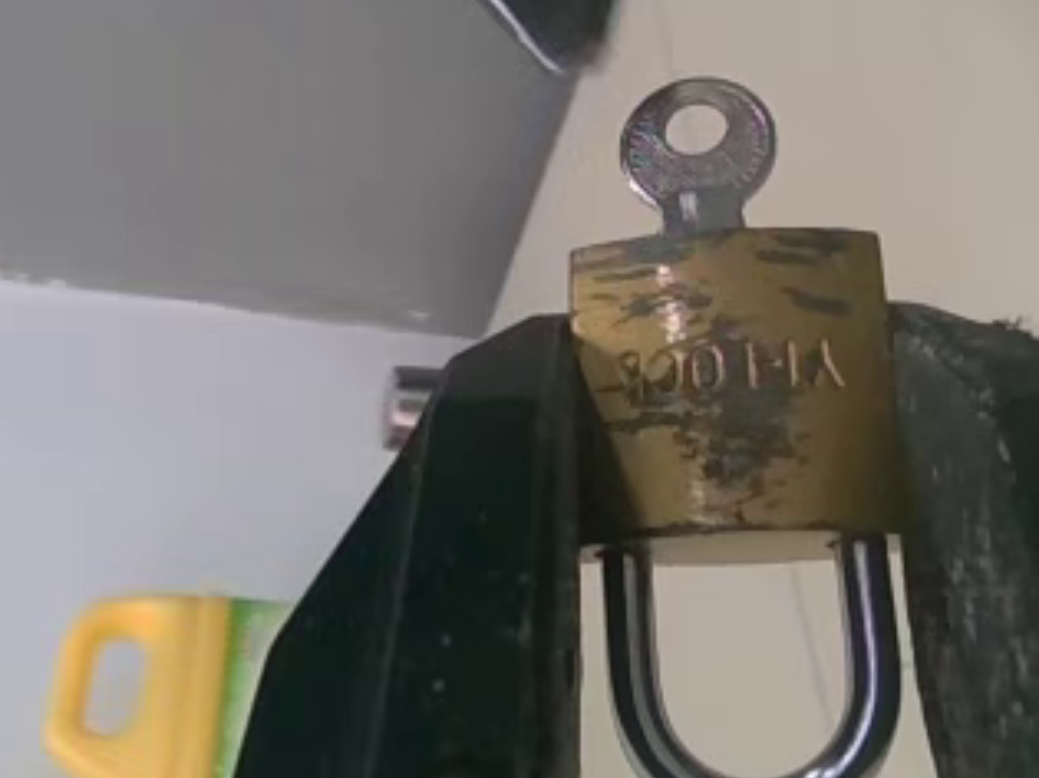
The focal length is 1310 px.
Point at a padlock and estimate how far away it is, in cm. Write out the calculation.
Position in the image: (733, 344)
Edges: (602, 464), (899, 449)
Size in pixels = sqrt((899 - 602)**2 + (464 - 449)**2) = 297 px
Physical size ~ 2.0 cm
Distance = focal length * physical size / size in pixels = 1310 * 2.0 / 297 = 8.8 cm
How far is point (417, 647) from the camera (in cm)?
6.4
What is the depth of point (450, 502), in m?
0.073
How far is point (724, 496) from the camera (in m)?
0.087
